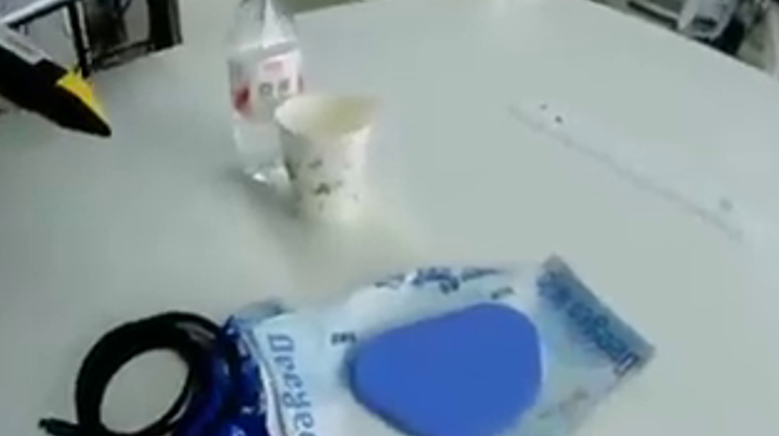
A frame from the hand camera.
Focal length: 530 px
Query: Along whichever side is longest, how long is the cup @ [326, 127]?
(A) 21.7 in
(B) 3.6 in
(C) 6.6 in
(D) 11.9 in
Result: B
Query: What width must the gripper clear to close on the cup @ [326, 127]?
(A) 3.3 in
(B) 2.2 in
Result: B
Query: Distance of the bottle from the lens?
(A) 13.7 in
(B) 4.0 in
(C) 6.0 in
(D) 9.1 in
Result: A
